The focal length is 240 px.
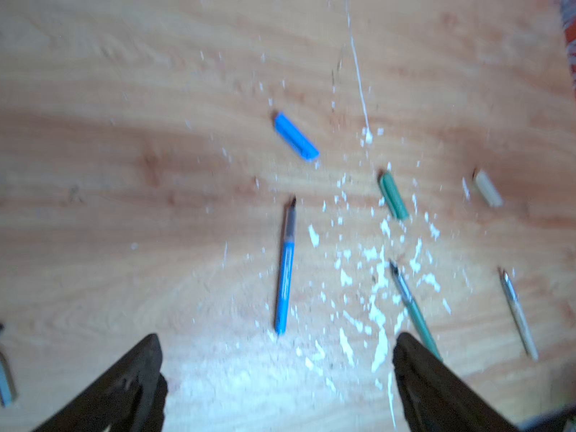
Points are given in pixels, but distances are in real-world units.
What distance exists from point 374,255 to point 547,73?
0.558 metres

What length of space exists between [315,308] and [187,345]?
0.405ft

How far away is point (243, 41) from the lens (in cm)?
25.3

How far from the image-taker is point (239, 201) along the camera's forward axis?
9.19 inches

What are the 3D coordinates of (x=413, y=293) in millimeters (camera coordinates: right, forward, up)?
(150, 302, -86)

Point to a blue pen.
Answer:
[284, 274]

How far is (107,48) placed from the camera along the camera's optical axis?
0.202 metres

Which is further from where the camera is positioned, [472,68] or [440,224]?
[472,68]

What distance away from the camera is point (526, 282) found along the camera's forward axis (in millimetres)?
387

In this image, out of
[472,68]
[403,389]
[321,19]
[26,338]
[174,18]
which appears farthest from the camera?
[472,68]

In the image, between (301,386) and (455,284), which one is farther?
(455,284)

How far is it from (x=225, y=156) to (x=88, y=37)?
0.486 ft

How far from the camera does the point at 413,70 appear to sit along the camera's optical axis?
34.8cm

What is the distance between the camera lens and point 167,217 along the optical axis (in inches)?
8.19

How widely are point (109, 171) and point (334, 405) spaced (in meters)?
0.291

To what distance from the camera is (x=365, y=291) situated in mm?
277

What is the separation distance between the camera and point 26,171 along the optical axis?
17.3 centimetres

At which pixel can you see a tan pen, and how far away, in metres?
[518, 314], 0.362 metres

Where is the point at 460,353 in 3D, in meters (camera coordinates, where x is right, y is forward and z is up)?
(0.215, 0.319, -0.161)

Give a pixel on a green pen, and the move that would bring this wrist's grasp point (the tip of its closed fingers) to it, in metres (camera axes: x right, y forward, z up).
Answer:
[412, 306], offset (0.148, 0.194, -0.049)

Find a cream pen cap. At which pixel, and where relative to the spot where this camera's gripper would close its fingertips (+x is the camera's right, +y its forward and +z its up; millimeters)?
(487, 189), offset (295, 270, 85)
